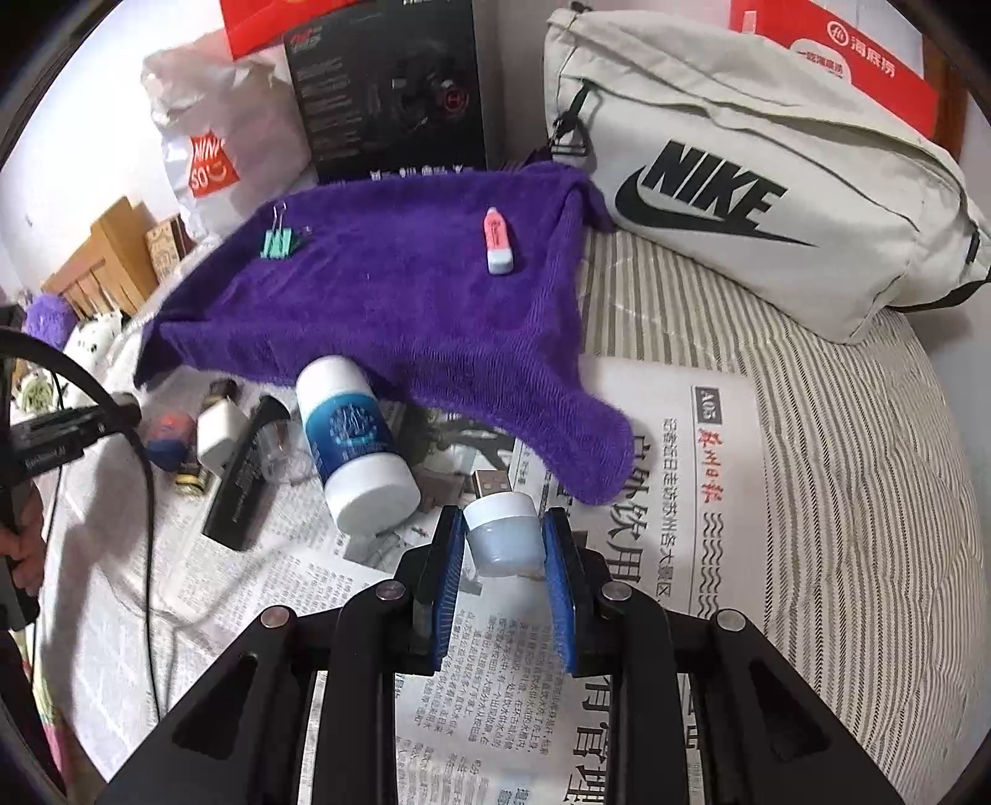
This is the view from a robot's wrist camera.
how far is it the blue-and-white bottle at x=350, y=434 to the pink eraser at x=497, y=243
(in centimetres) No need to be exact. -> approx 17cm
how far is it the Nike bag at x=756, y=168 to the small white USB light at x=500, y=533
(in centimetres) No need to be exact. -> approx 24cm
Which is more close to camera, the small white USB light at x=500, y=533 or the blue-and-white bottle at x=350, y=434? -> Pretty sure it's the small white USB light.
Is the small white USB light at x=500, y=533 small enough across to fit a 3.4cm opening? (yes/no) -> Yes
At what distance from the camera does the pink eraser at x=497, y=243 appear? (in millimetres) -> 235mm.
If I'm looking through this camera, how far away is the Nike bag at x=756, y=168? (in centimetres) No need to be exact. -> Estimated at 15cm.
